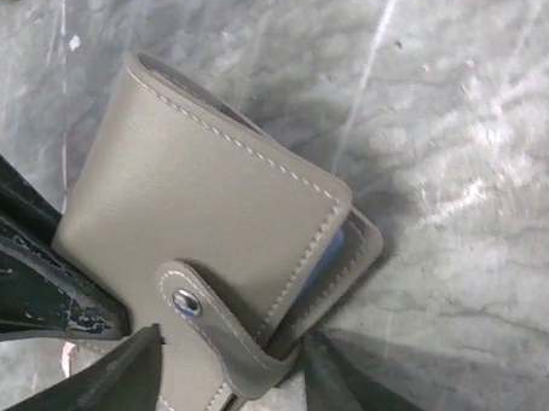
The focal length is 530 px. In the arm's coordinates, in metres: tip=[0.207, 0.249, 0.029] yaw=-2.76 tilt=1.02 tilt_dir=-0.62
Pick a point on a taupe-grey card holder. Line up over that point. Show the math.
Taupe-grey card holder: at (204, 221)
Spot straight below the gripper: (231, 340)
Error right in the picture ≈ 0.001 m
Error up in the picture ≈ 0.033 m
Picture right, in the arm's axes = (cos(yaw), sin(yaw)) = (cos(-2.76), sin(-2.76)) = (-0.928, -0.372)
Picture up, in the arm's axes = (-sin(yaw), cos(yaw)) = (0.372, -0.928)
Move = error right × picture right + error up × picture up = 0.001 × (-0.928, -0.372) + 0.033 × (0.372, -0.928) = (0.011, -0.031) m
Goal = tip + move = (0.207, 0.249) + (0.011, -0.031) = (0.218, 0.218) m
Distance to move = √(0.011² + (-0.031)²) = 0.033 m
Lined up before the move (within 0.02 m)? 0.033 ≥ 0.02, so no
